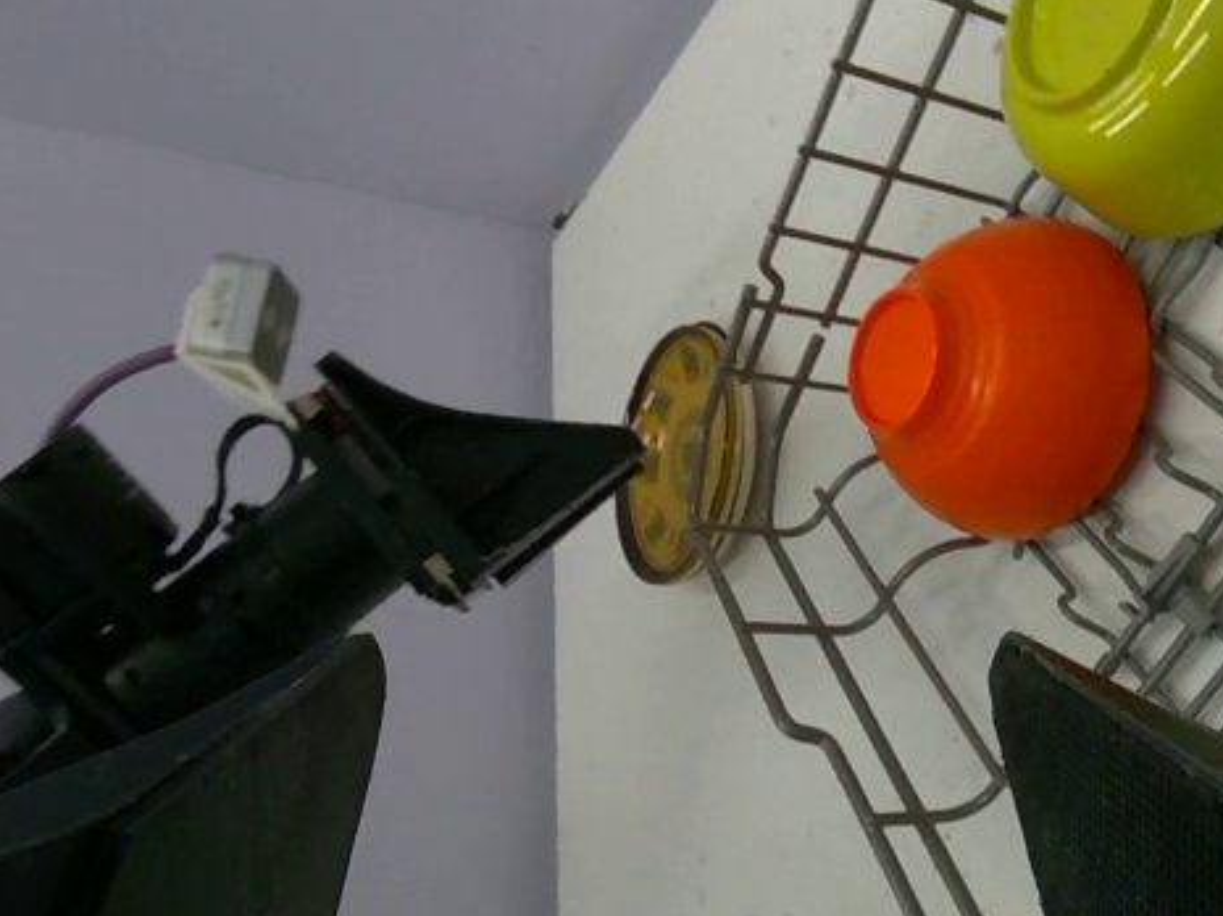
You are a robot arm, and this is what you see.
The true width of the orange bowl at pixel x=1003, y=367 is 9.5 cm.
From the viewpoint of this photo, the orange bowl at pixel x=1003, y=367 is 31.3 cm away.
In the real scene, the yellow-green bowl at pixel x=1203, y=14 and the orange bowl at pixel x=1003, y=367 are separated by 10.4 cm, point to point.
